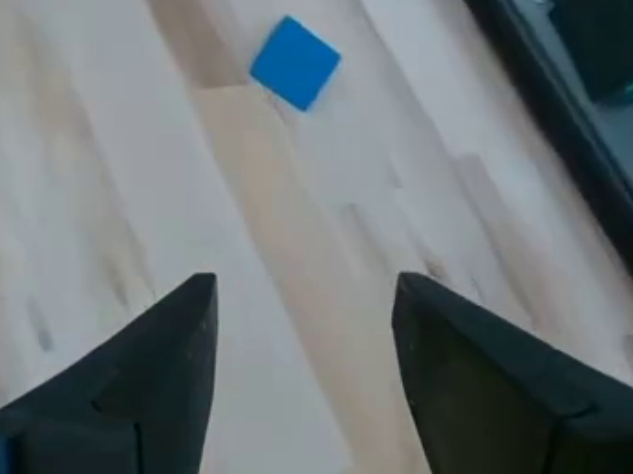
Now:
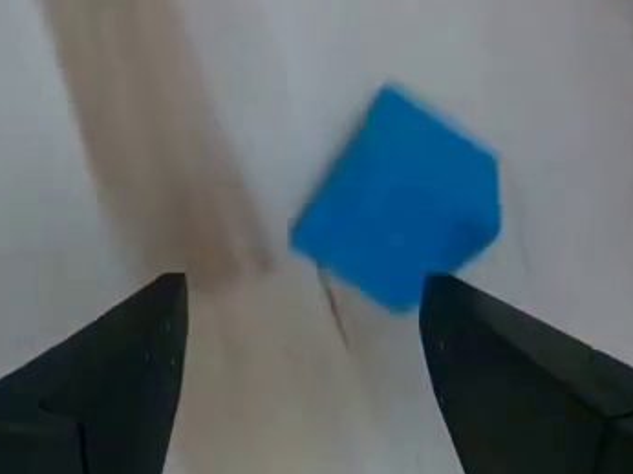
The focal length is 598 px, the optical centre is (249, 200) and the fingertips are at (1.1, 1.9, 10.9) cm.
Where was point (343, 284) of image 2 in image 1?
[276, 96]
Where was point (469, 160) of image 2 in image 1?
[327, 53]
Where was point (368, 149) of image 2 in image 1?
[282, 40]
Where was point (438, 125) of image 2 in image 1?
[314, 36]
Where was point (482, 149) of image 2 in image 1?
[334, 50]
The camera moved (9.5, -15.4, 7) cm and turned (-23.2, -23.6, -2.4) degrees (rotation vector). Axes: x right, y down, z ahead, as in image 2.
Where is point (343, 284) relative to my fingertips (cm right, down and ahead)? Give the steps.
In image 1: (276, 96)
Lens distortion: small
Corrected for the turn = (276, 96) rotated by (23.2, 23.6, 2.4) degrees = (592, -220)
Shift in y = -220 - 284 = -504 px
Pixels from centre = -220 - 200 = -420 px
Depth = (focal length * move down - pixels from centre * move ahead) / shift = (598 * (-15.4) - (-420) * 7) / (-504) = (-9209.2 - (-2940)) / (-504) = -6269.2 / (-504) = 12.4 cm
Right of the camera = (x - centre x) * depth / focal length = (343 - 249) * 12.4 / 598 = 1.9 cm
Down from the camera = (y - centre y) * depth / focal length = (284 - 200) * 12.4 / 598 = 1.7 cm
Offset = (right, down, depth) - fingertips = (1.9, 1.7, 12.4) - (1.1, 1.9, 10.9) = (0.8, -0.2, 1.5) cm
Would closing now pinch that exact spot? maybe
